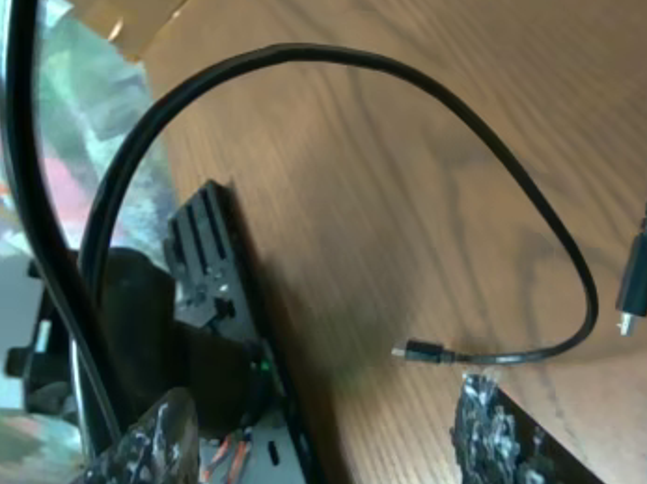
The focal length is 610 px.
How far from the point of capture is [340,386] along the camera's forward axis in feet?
1.230

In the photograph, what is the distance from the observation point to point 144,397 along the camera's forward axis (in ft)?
0.946

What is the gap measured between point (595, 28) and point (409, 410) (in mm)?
248

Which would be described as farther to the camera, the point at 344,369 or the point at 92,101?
the point at 92,101

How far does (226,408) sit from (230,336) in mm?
73

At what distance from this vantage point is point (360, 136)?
45.1 centimetres

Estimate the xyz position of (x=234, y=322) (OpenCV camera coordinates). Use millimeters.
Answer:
(-62, 56, 419)

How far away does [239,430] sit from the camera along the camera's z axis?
365 mm

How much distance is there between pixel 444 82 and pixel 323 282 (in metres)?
0.161

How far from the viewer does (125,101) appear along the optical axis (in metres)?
0.850

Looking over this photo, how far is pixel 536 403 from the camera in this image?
29.6 centimetres

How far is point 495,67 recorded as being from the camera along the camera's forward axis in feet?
1.291

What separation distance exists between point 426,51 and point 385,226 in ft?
0.461

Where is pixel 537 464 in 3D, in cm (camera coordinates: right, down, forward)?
(2.4, 2.4, 6.7)

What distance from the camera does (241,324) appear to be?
1.356 ft

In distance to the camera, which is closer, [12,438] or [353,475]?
[353,475]

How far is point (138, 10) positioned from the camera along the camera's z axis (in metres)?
0.760

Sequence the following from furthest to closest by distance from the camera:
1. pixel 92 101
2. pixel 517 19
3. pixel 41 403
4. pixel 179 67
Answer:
pixel 92 101 → pixel 179 67 → pixel 517 19 → pixel 41 403

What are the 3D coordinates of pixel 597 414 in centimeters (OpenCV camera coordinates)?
(12.4, 7.8, 27.7)

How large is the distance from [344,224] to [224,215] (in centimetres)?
11.9

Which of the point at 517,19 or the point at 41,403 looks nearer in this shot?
the point at 41,403

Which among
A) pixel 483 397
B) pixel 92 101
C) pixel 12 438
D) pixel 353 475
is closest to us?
pixel 483 397

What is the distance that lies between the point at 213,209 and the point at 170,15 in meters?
0.397
